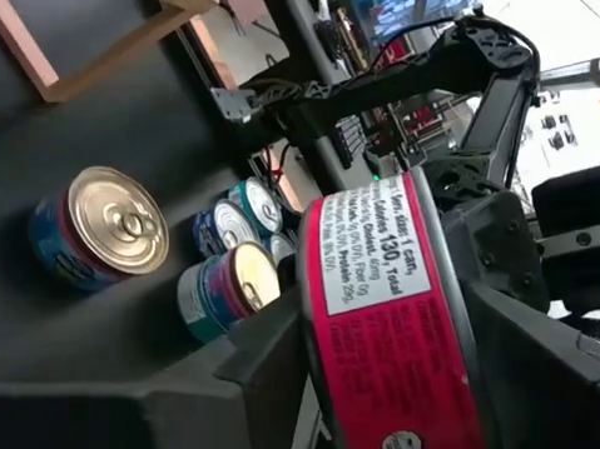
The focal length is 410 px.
Would you need to slide right to line up with the silver-lidded can at 97,225? Write 1 for yes and 0 for no.
0

I wonder which is closer to the gripper fingertips, the silver-lidded tin at 226,230 or the red-labelled can at 390,332. Reply in plain English.
When the silver-lidded tin at 226,230 and the red-labelled can at 390,332 are compared by distance to the fingertips, the closer is the red-labelled can.

How much more forward travel do the fingers need to be level with the silver-lidded can at 97,225? Answer in millimetres. Reply in plain English.
To be level with the silver-lidded can at 97,225, the gripper must still advance 166 mm.

